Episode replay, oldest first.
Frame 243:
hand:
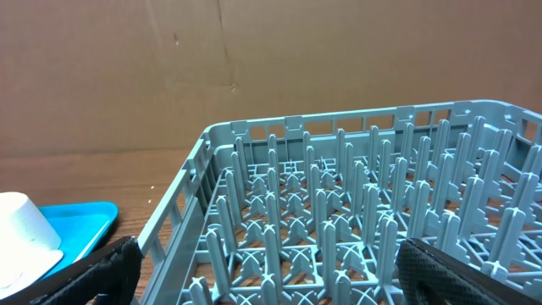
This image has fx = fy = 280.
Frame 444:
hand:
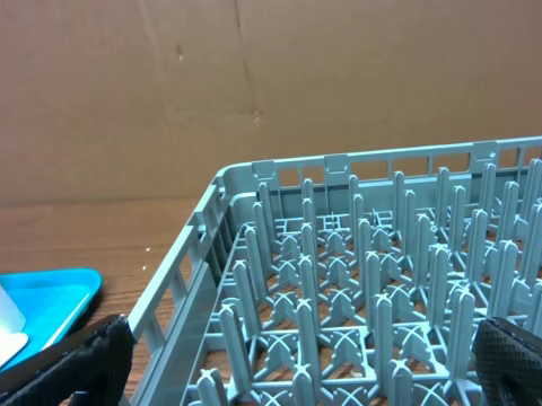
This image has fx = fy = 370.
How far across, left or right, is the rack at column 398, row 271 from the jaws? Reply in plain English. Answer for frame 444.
0.093 metres to the right or so.
